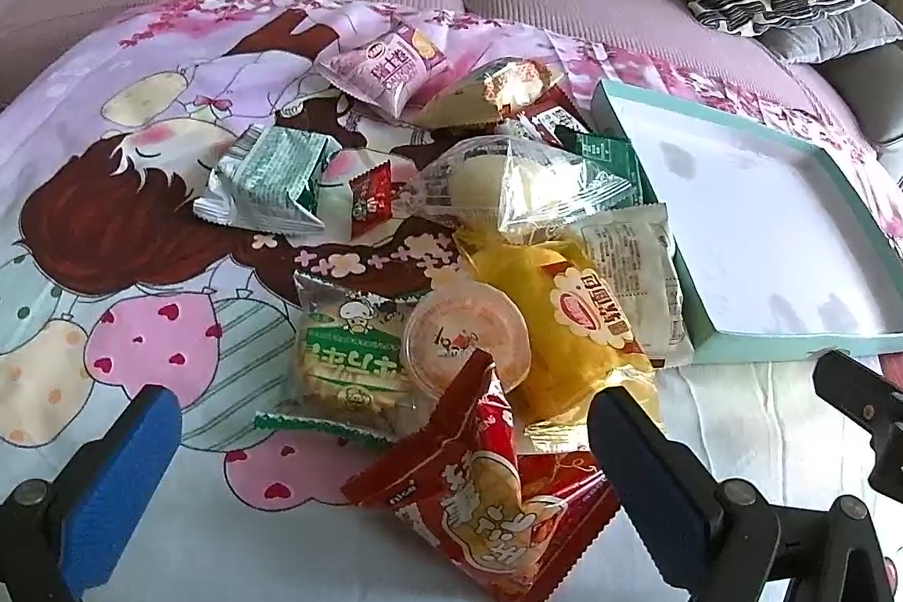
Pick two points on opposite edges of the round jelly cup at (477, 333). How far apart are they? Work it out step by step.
Physical size: about 4.7 cm
Endpoints: (401, 345), (526, 326)
Size in the image = sqrt((526 - 401)^2 + (345 - 326)^2) = 126 px
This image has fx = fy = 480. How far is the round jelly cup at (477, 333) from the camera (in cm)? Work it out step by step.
Depth = focal length * physical size / size in the image = 480 * 4.7 / 126 = 17.9 cm
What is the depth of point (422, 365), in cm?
17.4
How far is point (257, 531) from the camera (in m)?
0.147
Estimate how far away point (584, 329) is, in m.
0.168
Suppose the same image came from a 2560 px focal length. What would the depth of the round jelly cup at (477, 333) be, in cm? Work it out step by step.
Depth = focal length * physical size / size in the image = 2560 * 4.7 / 126 = 95.5 cm
